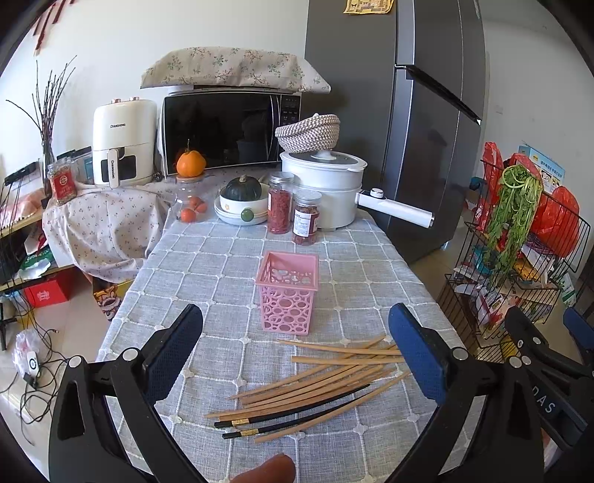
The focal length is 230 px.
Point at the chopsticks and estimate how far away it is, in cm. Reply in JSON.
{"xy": [316, 382], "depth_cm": 25.2}
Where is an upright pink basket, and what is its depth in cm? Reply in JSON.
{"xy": [287, 293], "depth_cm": 28.1}
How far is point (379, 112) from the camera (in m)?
0.619
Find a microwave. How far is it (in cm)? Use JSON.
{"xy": [230, 130], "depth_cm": 62.0}
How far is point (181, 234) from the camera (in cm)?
53.3
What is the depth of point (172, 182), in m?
0.629
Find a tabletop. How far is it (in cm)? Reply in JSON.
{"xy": [230, 252], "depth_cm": 48.7}
